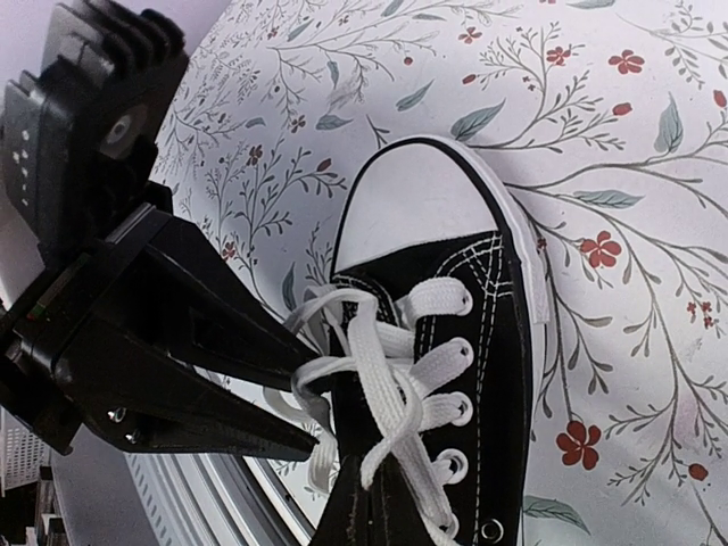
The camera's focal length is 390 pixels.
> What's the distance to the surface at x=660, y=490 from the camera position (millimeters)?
The depth of the surface at x=660, y=490 is 94 mm.
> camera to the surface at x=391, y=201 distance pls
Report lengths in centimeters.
The surface at x=391, y=201 appears at a camera distance of 14.0 cm.
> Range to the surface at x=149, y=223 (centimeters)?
From where the picture was taken, the surface at x=149, y=223 is about 12.3 cm away.
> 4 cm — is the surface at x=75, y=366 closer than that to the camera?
no
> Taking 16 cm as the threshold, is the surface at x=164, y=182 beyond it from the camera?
yes
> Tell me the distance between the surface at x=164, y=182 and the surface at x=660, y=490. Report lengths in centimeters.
The actual distance between the surface at x=164, y=182 and the surface at x=660, y=490 is close to 47.1 cm.
